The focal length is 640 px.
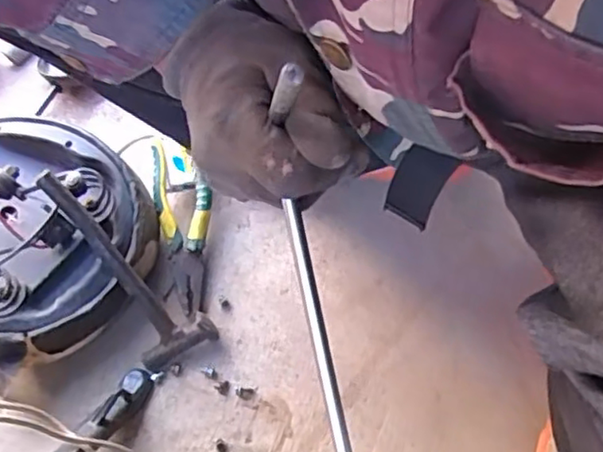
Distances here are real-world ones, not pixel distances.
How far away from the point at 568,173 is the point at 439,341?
0.44m

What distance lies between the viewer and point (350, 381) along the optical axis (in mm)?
595

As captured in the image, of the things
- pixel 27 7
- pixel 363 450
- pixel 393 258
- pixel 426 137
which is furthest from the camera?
pixel 393 258

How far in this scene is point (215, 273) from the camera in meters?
0.66

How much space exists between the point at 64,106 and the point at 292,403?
47.1 centimetres

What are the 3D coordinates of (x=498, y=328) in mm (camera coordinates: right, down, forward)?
(185, 96, 602)

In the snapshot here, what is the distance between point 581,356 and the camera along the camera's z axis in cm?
19.7

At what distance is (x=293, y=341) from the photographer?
617 mm

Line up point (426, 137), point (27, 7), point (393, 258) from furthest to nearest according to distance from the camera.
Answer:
point (393, 258) → point (27, 7) → point (426, 137)

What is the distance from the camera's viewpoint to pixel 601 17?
0.15 metres

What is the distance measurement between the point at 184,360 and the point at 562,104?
495mm

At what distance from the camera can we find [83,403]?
602 mm

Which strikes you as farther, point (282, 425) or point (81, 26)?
point (282, 425)

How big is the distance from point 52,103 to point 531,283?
1.946 ft

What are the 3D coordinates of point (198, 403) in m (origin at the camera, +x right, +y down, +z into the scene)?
(-0.096, 0.165, 0.596)

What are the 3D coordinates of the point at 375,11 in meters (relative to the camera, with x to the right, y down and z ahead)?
(0.024, -0.069, 0.206)

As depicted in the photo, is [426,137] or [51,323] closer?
[426,137]

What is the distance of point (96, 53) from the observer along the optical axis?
37.0 cm

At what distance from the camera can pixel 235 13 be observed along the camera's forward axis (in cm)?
34.0

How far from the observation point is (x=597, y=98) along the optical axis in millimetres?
172

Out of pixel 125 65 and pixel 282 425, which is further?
pixel 282 425

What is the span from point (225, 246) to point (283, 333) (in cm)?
11.5

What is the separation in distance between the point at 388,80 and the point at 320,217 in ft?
1.41
